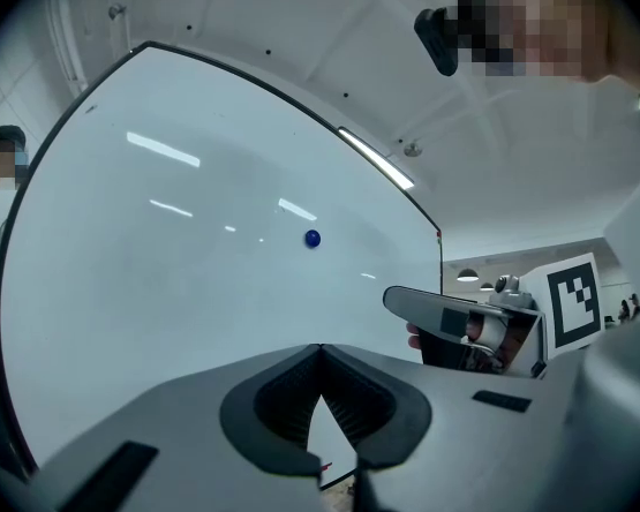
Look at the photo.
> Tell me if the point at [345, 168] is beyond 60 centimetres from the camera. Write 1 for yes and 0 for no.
0
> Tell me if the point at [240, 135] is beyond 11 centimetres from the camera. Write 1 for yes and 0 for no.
1
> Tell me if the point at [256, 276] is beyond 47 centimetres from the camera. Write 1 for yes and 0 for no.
0
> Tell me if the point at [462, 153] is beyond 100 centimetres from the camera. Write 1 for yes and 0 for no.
1
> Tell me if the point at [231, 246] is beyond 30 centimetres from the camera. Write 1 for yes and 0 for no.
0
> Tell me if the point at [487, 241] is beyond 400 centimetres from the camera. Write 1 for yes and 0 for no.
0
